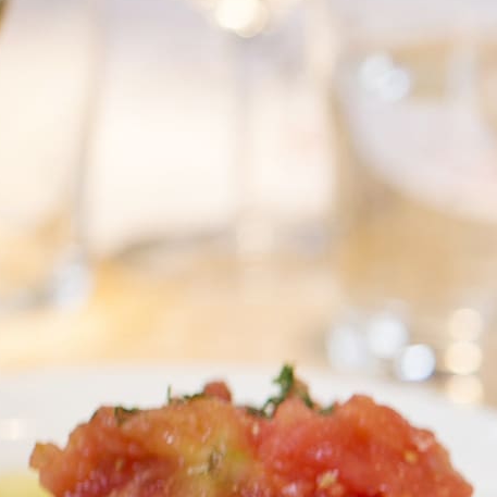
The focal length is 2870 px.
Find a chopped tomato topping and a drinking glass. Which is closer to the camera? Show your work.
Chopped tomato topping: pixel (241, 472), depth ≈ 64.0 cm
Drinking glass: pixel (445, 159), depth ≈ 87.1 cm
Depths: 64.0 < 87.1
Closer to the camera: chopped tomato topping
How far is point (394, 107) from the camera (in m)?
0.868
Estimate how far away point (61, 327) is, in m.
0.959
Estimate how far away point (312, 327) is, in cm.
96.4
